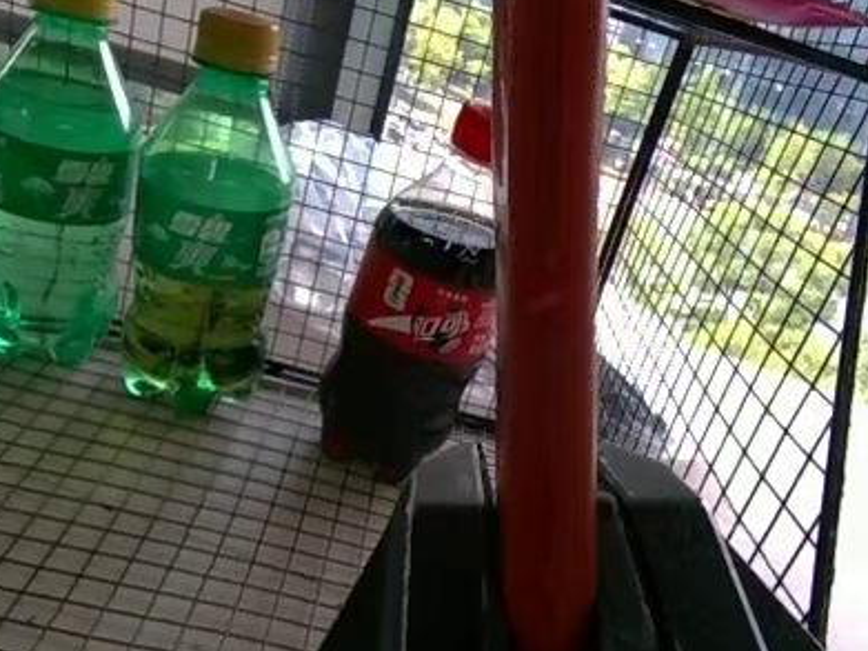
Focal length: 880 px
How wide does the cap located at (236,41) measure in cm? 2.7 cm
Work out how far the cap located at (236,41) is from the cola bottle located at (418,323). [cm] 11.6 cm
